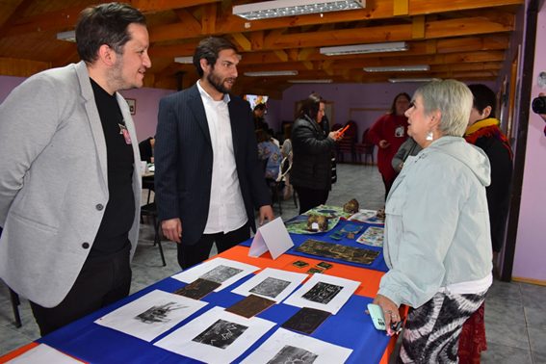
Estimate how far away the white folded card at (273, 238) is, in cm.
167.9
